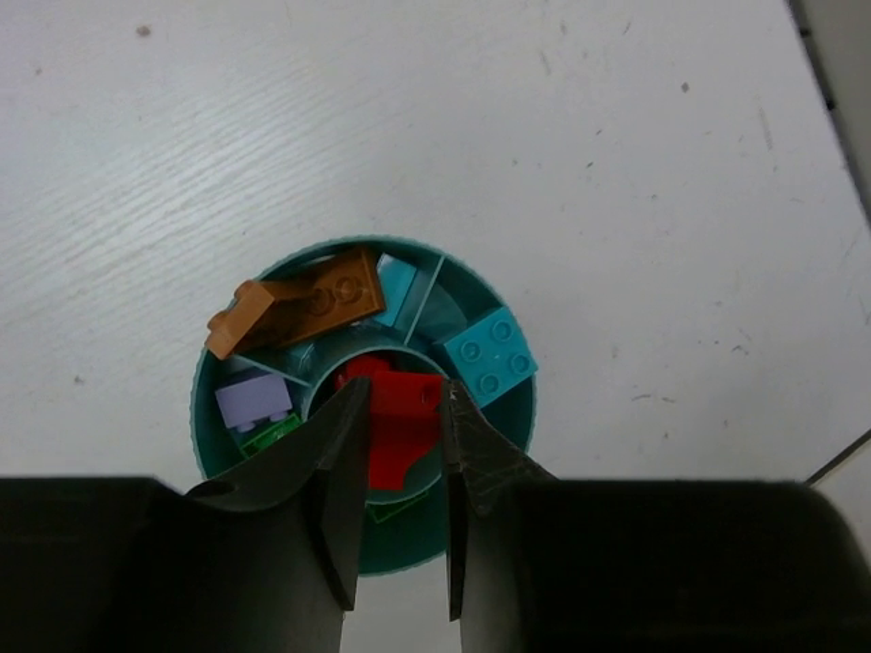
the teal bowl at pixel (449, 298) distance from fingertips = 5in
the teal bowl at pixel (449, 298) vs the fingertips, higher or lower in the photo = higher
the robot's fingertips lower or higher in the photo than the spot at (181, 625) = higher
